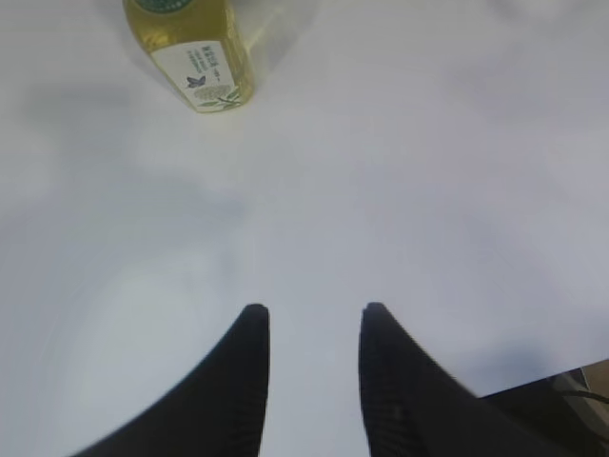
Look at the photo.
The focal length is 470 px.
Depth-wise, the yellow bottle at (195, 52) or the surface at (428, 151): which comes first? Use a full sentence.

In the comparison between the yellow bottle at (195, 52) and the surface at (428, 151), the closer to the camera is the yellow bottle at (195, 52).

Which is the closer of the two, the surface at (461, 408) or the surface at (447, 112)? Use a full sentence.

Of the surface at (447, 112) and the surface at (461, 408), the one nearer the lens is the surface at (461, 408).

Give the depth of the surface at (76, 33) relative to the camera. Use m. A rough figure will do. Answer in a sentence.

The camera's distance to the surface at (76, 33) comes out to 0.42 metres.

I need to know if the surface at (275, 147) is closer than 0.17 metres to the camera. Yes or no?

no

depth from camera for the surface at (415, 331)
Use m. A rough figure will do. Use a full sentence.

From the viewpoint of this photo, the surface at (415, 331) is 0.39 metres away.

